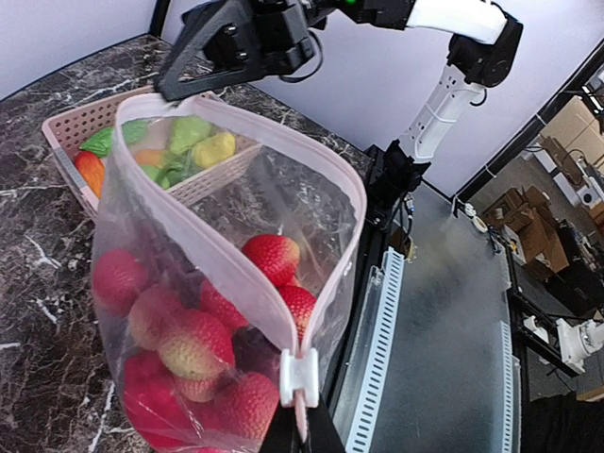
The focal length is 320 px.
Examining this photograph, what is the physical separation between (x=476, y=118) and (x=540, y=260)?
8.977 feet

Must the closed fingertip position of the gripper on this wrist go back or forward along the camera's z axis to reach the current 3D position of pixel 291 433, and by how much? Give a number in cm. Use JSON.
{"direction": "back", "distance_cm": 2.6}

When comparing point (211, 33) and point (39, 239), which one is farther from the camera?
point (39, 239)

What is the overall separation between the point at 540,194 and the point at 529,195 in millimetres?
200

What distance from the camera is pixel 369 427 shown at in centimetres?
38.1

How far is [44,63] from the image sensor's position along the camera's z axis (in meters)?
0.48

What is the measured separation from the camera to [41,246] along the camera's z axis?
329mm

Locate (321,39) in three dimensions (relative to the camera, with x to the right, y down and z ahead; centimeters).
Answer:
(6.6, -45.3, 68.7)

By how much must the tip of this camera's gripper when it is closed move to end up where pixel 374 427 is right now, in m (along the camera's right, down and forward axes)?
(0.109, 0.224, 0.290)

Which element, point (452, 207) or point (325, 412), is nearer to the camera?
point (325, 412)

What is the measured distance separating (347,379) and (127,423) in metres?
0.29

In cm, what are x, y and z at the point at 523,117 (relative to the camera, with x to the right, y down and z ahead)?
(57.4, -27.6, 63.7)

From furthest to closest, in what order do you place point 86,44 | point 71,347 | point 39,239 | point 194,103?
point 86,44 → point 39,239 → point 71,347 → point 194,103

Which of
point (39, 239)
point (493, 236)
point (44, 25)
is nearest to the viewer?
point (39, 239)

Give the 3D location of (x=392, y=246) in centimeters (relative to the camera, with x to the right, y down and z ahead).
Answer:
(19.4, 3.7, 62.1)

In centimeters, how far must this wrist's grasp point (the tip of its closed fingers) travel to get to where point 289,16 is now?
21.7

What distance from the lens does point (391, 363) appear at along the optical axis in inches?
18.04

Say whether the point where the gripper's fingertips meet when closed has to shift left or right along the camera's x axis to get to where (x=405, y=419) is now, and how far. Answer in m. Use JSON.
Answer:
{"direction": "right", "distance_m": 0.165}

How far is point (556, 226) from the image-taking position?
2.83 m

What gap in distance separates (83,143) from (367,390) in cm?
54.9

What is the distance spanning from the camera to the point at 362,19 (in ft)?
0.82

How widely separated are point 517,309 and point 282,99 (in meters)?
0.86

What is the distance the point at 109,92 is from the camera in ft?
1.76

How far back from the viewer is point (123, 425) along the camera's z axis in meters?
0.27

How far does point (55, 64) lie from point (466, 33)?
2.550 ft

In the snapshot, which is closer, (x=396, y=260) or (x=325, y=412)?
(x=325, y=412)

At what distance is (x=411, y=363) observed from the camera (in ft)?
1.56
